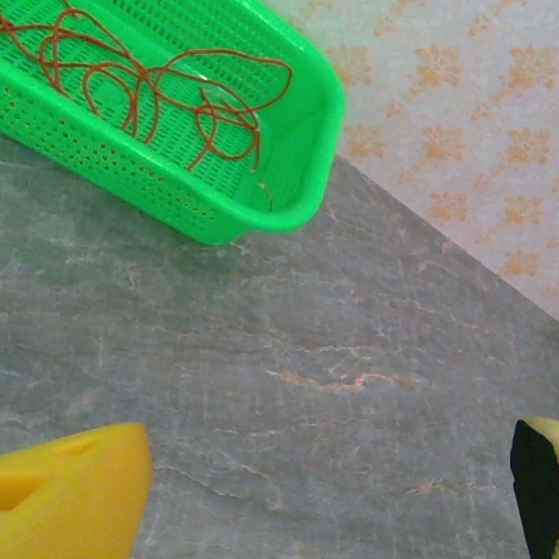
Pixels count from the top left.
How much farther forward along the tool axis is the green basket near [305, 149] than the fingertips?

0.390 meters

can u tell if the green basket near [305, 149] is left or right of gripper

Left

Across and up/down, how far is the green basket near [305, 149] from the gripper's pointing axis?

Left: 0.023 meters / down: 0.034 meters

